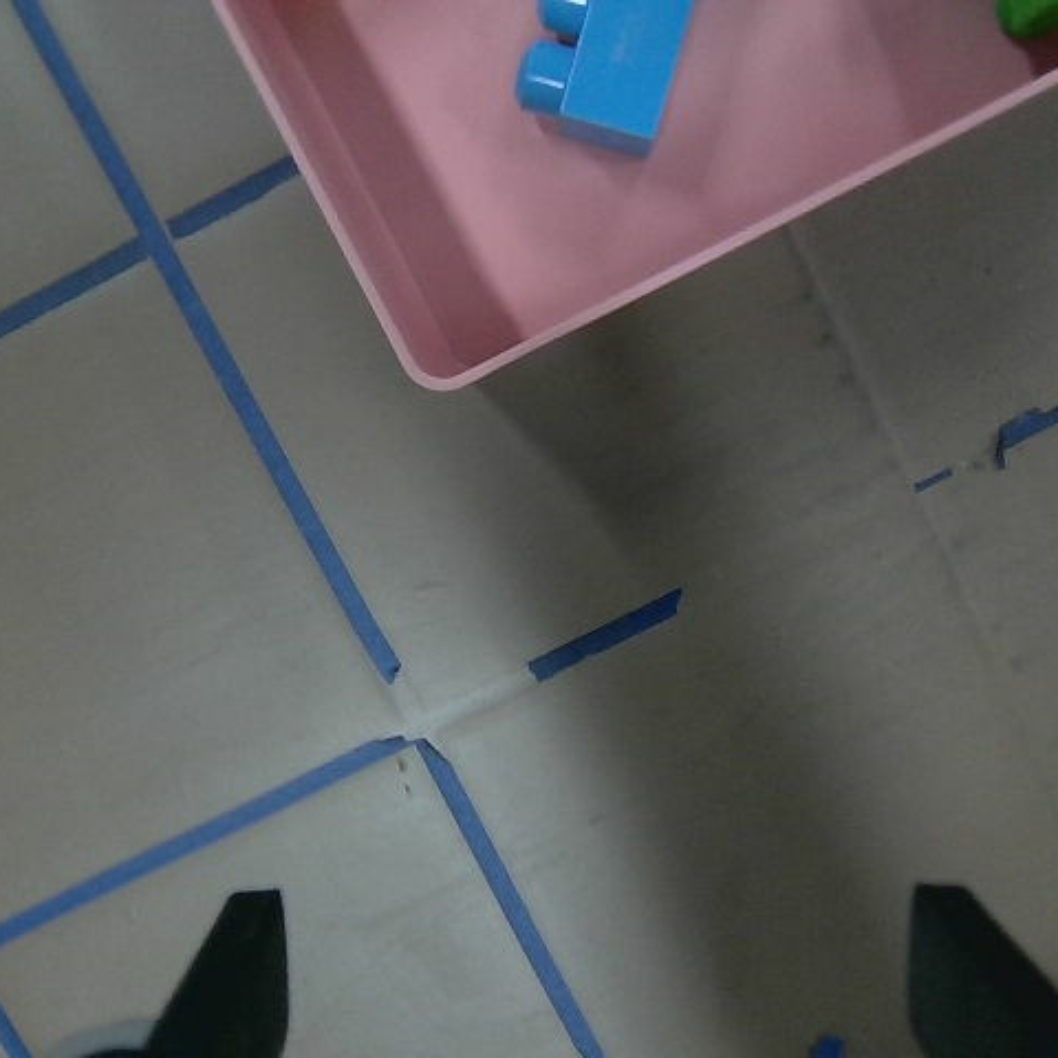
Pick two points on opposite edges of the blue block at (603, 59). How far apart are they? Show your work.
Physical span ≈ 5.3 cm
Endpoints: (542, 41), (671, 80)
Span in the image = √((671 − 542)² + (80 − 41)²) = 135 px
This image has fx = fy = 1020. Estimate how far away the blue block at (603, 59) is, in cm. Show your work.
Distance = focal length × physical span ÷ span in the image = 1020 × 5.3 ÷ 135 = 40.0 cm
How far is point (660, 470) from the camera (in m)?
0.436
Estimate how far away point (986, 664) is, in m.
0.443
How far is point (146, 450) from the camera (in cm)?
43.9
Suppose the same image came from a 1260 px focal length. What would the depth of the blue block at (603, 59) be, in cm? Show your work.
Distance = focal length × physical span ÷ span in the image = 1260 × 5.3 ÷ 135 = 49.5 cm
